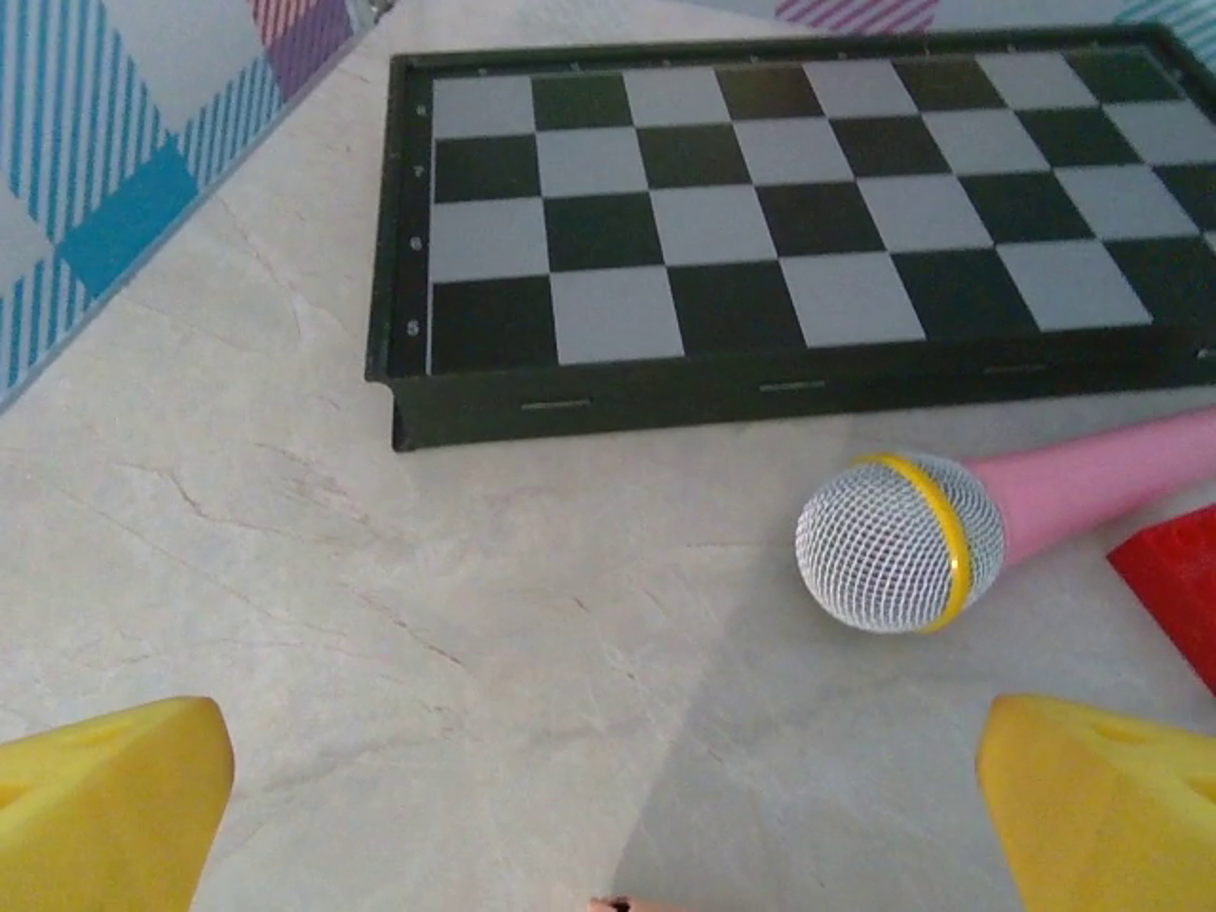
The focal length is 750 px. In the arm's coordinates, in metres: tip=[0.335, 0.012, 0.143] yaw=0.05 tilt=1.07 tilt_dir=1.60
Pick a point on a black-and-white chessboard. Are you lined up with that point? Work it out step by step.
Black-and-white chessboard: pixel (798, 209)
Spot straight below the gripper: (581, 868)
Offset right in the image ≈ 0.077 m
Offset up in the image ≈ 0.206 m
Image right, in the arm's axes = (cos(yaw), sin(yaw)) = (cos(0.05), sin(0.05)) = (0.999, 0.050)
Image up, in the arm's axes = (-sin(yaw), cos(yaw)) = (-0.050, 0.999)
Move = offset right · image right + offset up · image up = 0.077 · (0.999, 0.050) + 0.206 · (-0.050, 0.999) = (0.067, 0.210) m
Goal = tip + move = (0.335, 0.012) + (0.067, 0.210) = (0.402, 0.222) m
Length of the move = √(0.067² + 0.210²) = 0.220 m
Lined up (within 0.02 m)? 0.220 ≥ 0.02, so no
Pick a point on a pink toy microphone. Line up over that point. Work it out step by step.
Pink toy microphone: pixel (903, 542)
Spot straight below the gripper: (581, 868)
Offset right in the image ≈ 0.082 m
Offset up in the image ≈ 0.068 m
Image right, in the arm's axes = (cos(yaw), sin(yaw)) = (cos(0.05), sin(0.05)) = (0.999, 0.050)
Image up, in the arm's axes = (-sin(yaw), cos(yaw)) = (-0.050, 0.999)
Move = offset right · image right + offset up · image up = 0.082 · (0.999, 0.050) + 0.068 · (-0.050, 0.999) = (0.079, 0.072) m
Goal = tip + move = (0.335, 0.012) + (0.079, 0.072) = (0.414, 0.084) m
Length of the move = √(0.079² + 0.072²) = 0.107 m
Lined up before the move (within 0.02 m)? 0.107 ≥ 0.02, so no
